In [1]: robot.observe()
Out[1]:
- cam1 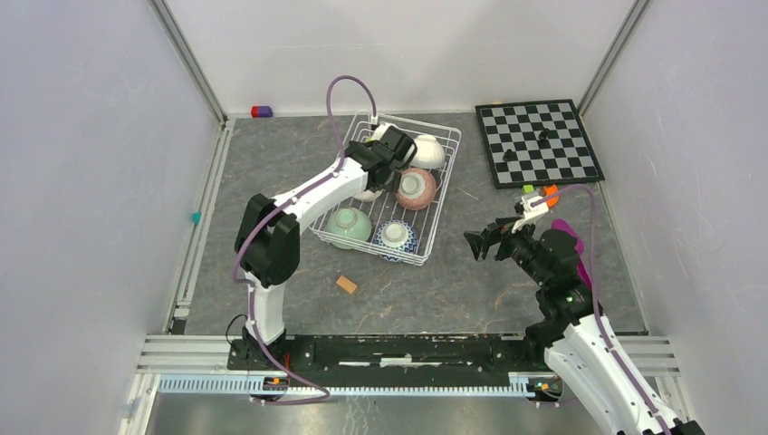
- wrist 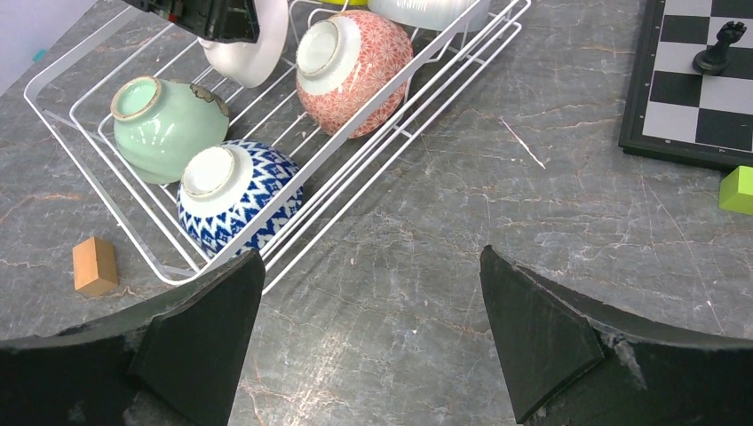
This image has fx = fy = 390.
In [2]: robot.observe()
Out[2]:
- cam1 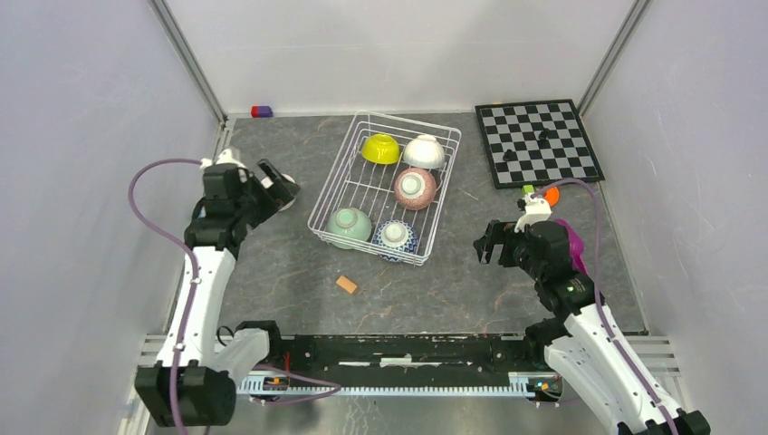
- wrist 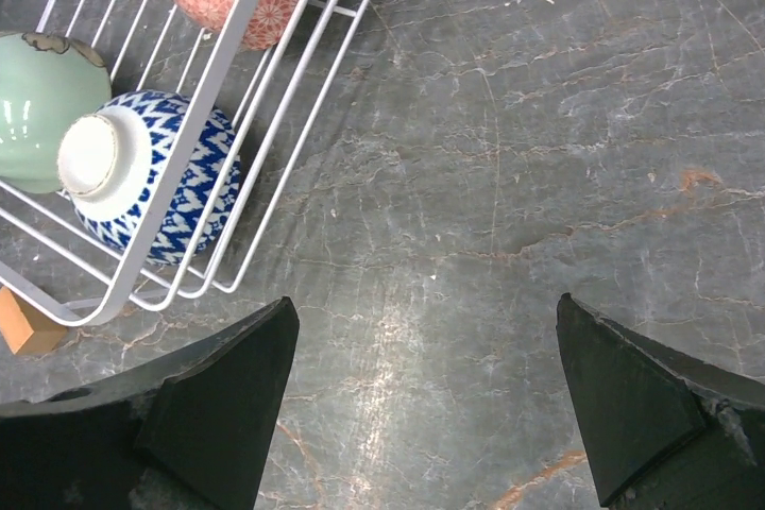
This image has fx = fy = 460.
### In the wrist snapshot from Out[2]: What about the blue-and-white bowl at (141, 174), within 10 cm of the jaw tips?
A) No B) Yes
A)

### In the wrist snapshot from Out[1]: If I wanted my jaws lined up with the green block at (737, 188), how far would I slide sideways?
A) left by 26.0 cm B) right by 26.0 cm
B)

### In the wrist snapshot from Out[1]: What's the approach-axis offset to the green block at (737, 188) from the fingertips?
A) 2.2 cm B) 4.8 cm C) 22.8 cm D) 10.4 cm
D)

